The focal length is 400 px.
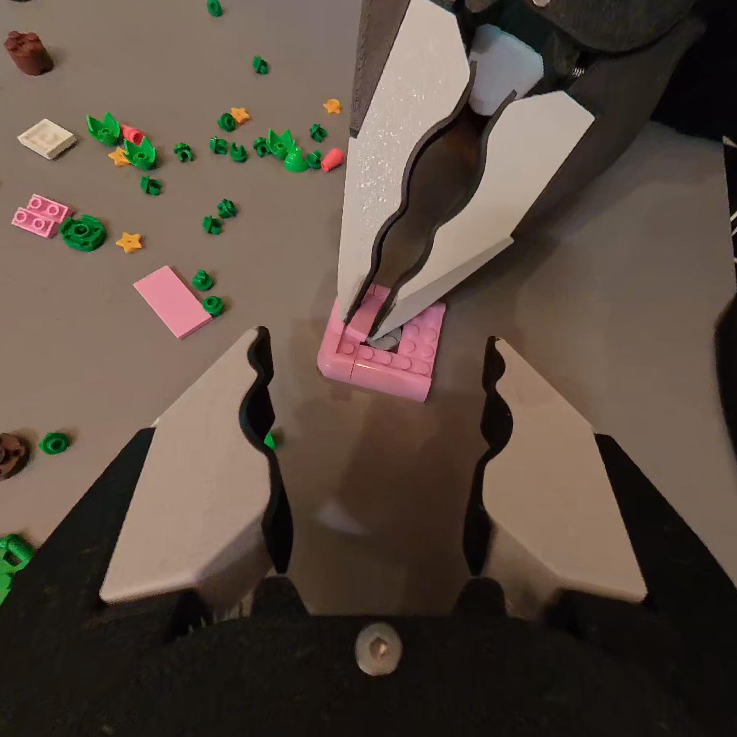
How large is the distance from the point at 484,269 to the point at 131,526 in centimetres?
17.8

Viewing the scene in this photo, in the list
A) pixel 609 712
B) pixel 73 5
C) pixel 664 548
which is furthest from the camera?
pixel 73 5

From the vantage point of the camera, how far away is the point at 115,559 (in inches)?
2.57

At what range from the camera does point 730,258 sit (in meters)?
0.22

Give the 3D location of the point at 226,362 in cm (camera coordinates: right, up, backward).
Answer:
(-3.9, 0.2, -11.4)

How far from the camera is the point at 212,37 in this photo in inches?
9.35

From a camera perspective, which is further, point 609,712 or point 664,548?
point 664,548

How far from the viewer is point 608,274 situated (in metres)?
0.20

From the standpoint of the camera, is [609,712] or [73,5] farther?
[73,5]

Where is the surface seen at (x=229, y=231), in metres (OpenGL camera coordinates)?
(-0.064, 0.063, -0.191)

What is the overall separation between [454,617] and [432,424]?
4.51 inches

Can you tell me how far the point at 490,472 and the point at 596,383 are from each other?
0.429 feet

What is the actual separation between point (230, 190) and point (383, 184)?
10.0 centimetres

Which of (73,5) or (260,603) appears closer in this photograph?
(260,603)

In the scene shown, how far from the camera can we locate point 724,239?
0.728ft

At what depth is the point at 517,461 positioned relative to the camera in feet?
0.27

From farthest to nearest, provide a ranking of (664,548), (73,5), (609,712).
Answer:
(73,5) → (664,548) → (609,712)

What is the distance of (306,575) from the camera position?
0.14 metres

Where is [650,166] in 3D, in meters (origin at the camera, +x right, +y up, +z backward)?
(0.173, 0.123, -0.240)

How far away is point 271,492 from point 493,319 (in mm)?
144

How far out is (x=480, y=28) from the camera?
13.1cm

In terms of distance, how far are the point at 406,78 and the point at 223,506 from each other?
12.9cm

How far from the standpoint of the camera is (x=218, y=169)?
0.668ft
